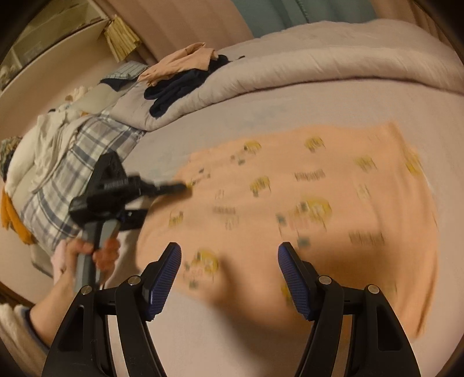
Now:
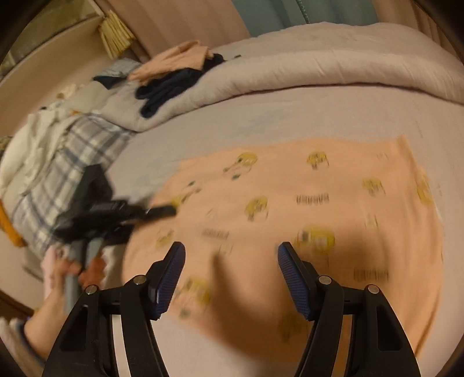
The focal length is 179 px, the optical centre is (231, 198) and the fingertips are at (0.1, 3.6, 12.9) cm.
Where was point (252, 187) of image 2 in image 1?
[256, 169]
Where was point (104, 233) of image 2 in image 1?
[118, 214]
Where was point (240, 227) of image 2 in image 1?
[245, 202]
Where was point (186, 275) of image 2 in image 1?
[194, 248]
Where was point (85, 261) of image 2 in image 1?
[98, 241]
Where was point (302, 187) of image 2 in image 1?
[301, 166]
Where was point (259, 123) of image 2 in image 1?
[261, 117]
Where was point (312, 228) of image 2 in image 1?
[310, 199]
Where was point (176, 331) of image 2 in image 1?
[185, 303]
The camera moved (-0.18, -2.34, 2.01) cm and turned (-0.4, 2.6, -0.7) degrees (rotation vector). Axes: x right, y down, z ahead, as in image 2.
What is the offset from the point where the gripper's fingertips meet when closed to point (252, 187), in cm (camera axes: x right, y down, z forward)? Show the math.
Same point in image 1: (256, 169)
Lens distortion: small
Corrected for the turn = (256, 169) rotated by (0.4, -2.6, 0.7) degrees = (248, 168)
Disparity in y = 168 - 187 = -19 px
Pixels from centre = 168 - 198 = -30 px
Depth = (focal length * move down - pixels from centre * move ahead) / disparity = (179 * (-2.34) - (-30) * 2.01) / (-19) = (-418.86 - (-60.3)) / (-19) = -358.56 / (-19) = 18.9 cm
Right of the camera = (x - centre x) * depth / focal length = (252 - 231) * 18.9 / 179 = 2.2 cm
Down from the camera = (y - centre y) * depth / focal length = (187 - 198) * 18.9 / 179 = -1.2 cm
From the fingertips = (right, down, depth) - fingertips = (2.2, -1.2, 18.9) - (0.1, 3.6, 12.9) = (2.1, -4.8, 6.0) cm
Between the fingers? no
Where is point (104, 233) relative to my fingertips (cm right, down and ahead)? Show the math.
Same point in image 1: (118, 214)
Lens distortion: too large to triangulate
Depth ≈ 17.7 cm
Right of the camera ≈ -15.7 cm
Down from the camera ≈ 4.4 cm
From the fingertips = (right, down, depth) - fingertips = (-15.7, 4.4, 17.7) - (0.1, 3.6, 12.9) = (-15.8, 0.8, 4.8) cm
Between the fingers? no
